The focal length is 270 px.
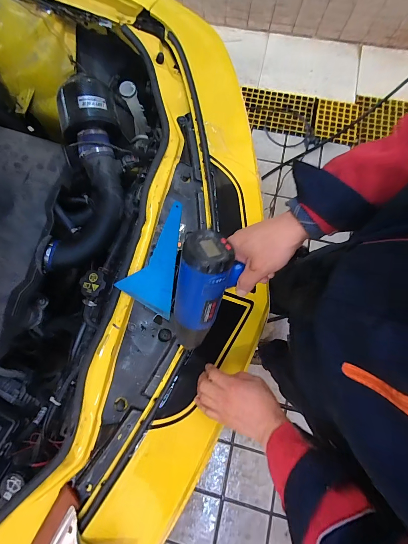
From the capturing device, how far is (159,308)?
59.4 centimetres

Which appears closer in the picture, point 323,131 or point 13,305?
point 13,305

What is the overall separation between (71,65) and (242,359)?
1028 millimetres

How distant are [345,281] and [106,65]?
1.01 meters

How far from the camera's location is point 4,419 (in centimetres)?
54.8

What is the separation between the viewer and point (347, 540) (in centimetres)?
33.0

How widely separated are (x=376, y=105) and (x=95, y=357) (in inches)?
76.77

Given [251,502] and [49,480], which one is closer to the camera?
[49,480]

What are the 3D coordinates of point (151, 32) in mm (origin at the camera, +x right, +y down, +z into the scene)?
(-159, -713, 741)

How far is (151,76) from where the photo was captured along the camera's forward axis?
29.38 inches

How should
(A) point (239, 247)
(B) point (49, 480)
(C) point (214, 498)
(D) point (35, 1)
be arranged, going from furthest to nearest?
(C) point (214, 498) > (D) point (35, 1) > (B) point (49, 480) > (A) point (239, 247)

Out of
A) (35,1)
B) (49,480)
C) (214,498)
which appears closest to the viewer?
(49,480)

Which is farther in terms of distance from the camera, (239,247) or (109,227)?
(109,227)

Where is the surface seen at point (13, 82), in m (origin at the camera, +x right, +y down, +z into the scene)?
(-0.614, -0.610, 0.772)

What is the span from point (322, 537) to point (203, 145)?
2.389ft

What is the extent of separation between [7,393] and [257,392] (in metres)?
0.57

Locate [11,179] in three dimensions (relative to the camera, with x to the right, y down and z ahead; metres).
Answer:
(-0.461, -0.222, 0.588)

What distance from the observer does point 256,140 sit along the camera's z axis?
1598 mm

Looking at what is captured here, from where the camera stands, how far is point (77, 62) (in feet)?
2.65

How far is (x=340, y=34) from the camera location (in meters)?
1.69

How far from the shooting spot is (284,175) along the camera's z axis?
1533 millimetres

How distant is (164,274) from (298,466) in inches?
15.48

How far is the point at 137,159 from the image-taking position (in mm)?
714
